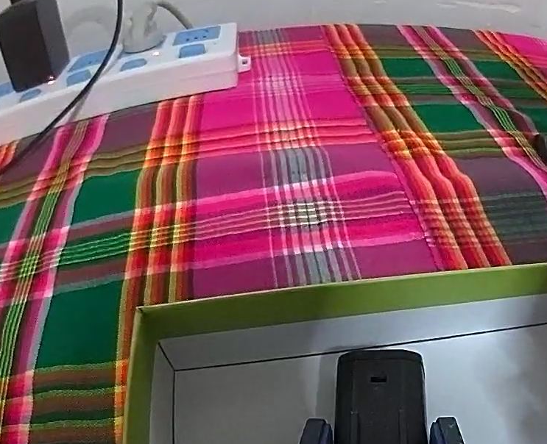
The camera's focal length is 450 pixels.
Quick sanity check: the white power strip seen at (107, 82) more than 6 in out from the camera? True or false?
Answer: True.
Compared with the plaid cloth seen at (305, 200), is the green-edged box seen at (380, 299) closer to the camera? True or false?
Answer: True.
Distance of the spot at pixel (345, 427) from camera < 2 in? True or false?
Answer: False.
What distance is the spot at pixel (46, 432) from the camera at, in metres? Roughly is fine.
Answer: 0.13 m.
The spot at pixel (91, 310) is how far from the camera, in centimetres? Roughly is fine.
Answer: 17 cm.
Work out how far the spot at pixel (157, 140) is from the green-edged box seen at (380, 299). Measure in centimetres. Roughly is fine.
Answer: 18 cm.
